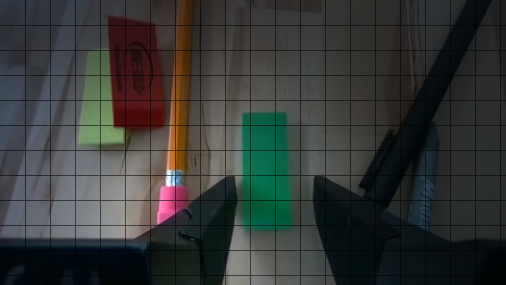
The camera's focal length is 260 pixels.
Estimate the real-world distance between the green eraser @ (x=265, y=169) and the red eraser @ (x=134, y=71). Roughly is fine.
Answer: 68 millimetres
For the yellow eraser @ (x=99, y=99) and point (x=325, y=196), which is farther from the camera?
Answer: the yellow eraser @ (x=99, y=99)
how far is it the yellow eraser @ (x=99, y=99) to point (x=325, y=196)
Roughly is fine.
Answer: 103 millimetres
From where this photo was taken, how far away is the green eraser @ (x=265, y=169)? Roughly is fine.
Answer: 97 millimetres
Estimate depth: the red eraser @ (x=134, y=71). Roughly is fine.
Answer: 106 millimetres
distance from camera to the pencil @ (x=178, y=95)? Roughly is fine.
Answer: 108 millimetres
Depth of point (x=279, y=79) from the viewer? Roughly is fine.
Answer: 120 millimetres
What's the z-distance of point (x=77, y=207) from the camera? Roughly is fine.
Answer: 109 millimetres
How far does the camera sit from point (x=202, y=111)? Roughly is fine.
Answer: 118 millimetres
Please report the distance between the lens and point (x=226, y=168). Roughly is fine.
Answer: 112 millimetres
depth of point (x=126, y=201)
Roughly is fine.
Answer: 109 millimetres
